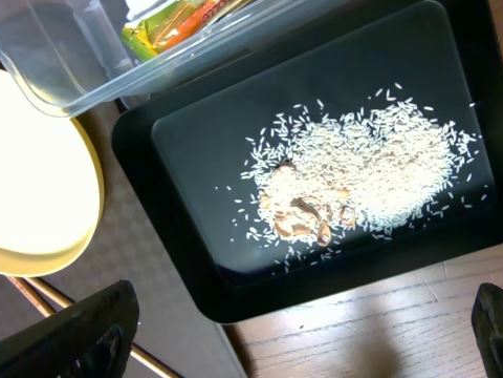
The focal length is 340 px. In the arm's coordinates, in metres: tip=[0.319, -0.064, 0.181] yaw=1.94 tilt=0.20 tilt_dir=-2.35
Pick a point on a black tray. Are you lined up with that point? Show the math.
Black tray: pixel (414, 43)
Going straight down, the gripper lands at: (321, 174)
Offset right in the image ≈ 0.065 m
Offset up in the image ≈ 0.099 m
Image right, in the arm's axes = (cos(yaw), sin(yaw)) = (cos(1.94), sin(1.94)) = (-0.361, 0.933)
Image up, in the arm's axes = (-sin(yaw), cos(yaw)) = (-0.933, -0.361)
Move = offset right × image right + offset up × image up = 0.065 × (-0.361, 0.933) + 0.099 × (-0.933, -0.361) = (-0.116, 0.025) m
New position = tip + move = (0.319, -0.064) + (-0.116, 0.025) = (0.203, -0.039) m
Length of the move = √((-0.116)² + 0.025²) = 0.119 m
Lined up (within 0.02 m)? 0.119 ≥ 0.02, so no
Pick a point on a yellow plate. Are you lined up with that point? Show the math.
Yellow plate: pixel (35, 168)
Going straight down, the gripper lands at: (321, 174)
Offset right in the image ≈ -0.257 m
Offset up in the image ≈ -0.001 m
Image right, in the arm's axes = (cos(yaw), sin(yaw)) = (cos(1.94), sin(1.94)) = (-0.361, 0.933)
Image up, in the arm's axes = (-sin(yaw), cos(yaw)) = (-0.933, -0.361)
Move = offset right × image right + offset up × image up = -0.257 × (-0.361, 0.933) + (-0.001) × (-0.933, -0.361) = (0.094, -0.239) m
New position = tip + move = (0.319, -0.064) + (0.094, -0.239) = (0.413, -0.303) m
Length of the move = √(0.094² + (-0.239)²) = 0.257 m
Lined up (within 0.02 m)? 0.257 ≥ 0.02, so no
